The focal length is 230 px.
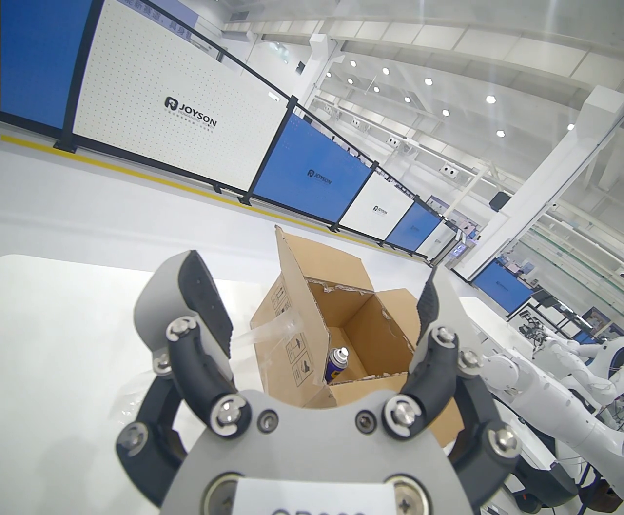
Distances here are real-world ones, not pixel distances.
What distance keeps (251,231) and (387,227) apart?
2.787 m

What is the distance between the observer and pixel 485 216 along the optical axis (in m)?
7.318

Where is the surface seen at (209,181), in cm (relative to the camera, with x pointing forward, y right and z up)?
(228.7, -108.2, 75.9)

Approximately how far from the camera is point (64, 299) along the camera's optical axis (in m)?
0.355

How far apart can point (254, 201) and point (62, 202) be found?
1748 millimetres

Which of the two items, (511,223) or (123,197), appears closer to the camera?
(123,197)

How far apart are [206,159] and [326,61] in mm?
8857

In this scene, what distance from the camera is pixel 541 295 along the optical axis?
492.3 cm

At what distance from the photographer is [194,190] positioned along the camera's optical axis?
2185 millimetres

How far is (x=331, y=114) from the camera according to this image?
9.104m

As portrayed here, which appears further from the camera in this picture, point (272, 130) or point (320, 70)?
point (320, 70)

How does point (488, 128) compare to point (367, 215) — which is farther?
point (488, 128)

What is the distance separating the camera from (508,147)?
7365 mm

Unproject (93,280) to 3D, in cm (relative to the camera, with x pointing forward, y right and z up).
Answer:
(40.6, -41.2, -4.2)

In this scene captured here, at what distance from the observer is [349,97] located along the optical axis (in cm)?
942.7

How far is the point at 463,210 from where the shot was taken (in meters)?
7.785

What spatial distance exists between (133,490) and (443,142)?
417.43 inches
